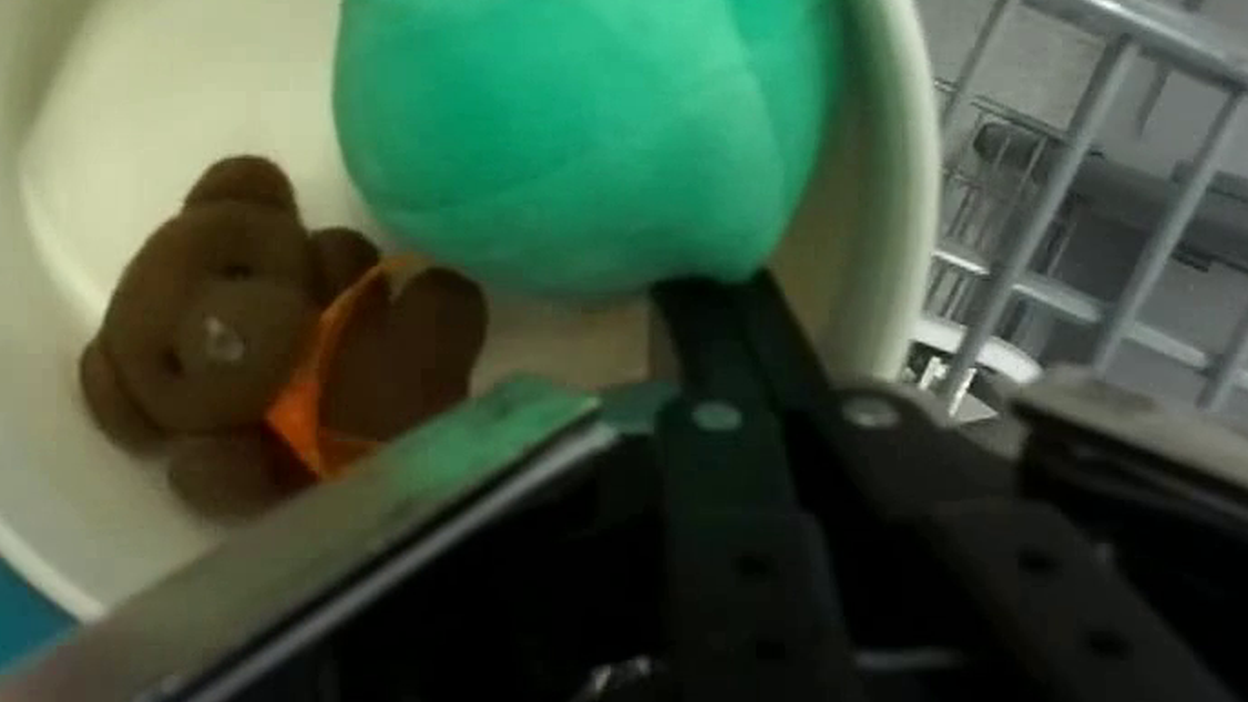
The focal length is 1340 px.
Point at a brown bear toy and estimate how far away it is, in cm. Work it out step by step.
Position in the image: (263, 316)
Edge pixels: (192, 505), (354, 232)
Size in pixels = sqrt((354 - 192)^2 + (505 - 232)^2) = 317 px
True size ≈ 4.2 cm
Depth = focal length * true size / size in pixels = 1340 * 4.2 / 317 = 17.8 cm
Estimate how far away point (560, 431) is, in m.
0.121
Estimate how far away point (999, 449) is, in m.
0.135
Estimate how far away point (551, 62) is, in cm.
14.5
